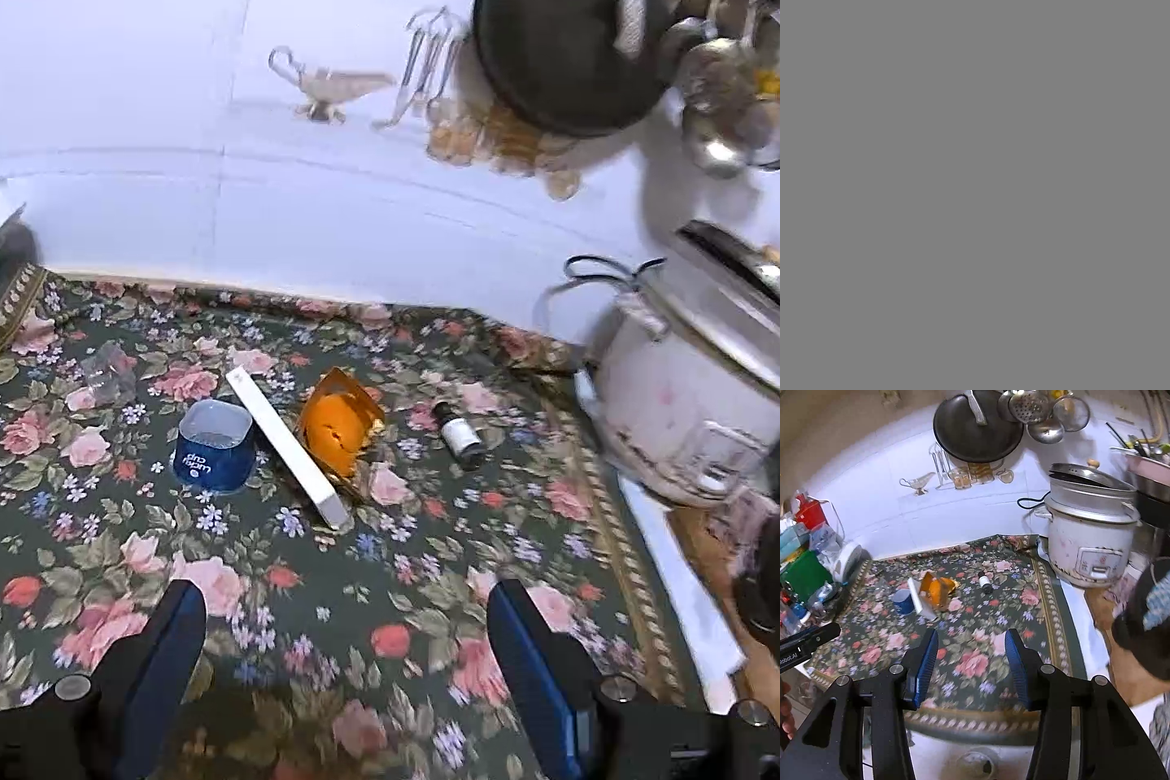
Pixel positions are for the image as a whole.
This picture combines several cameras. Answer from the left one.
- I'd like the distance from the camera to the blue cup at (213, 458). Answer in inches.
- 14.6 in
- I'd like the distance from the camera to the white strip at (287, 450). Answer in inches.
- 14.6 in
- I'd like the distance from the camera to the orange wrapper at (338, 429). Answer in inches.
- 16.0 in
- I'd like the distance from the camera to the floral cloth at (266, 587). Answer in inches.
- 13.2 in
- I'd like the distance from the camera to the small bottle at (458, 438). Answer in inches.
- 18.3 in
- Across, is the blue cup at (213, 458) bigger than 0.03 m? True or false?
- True
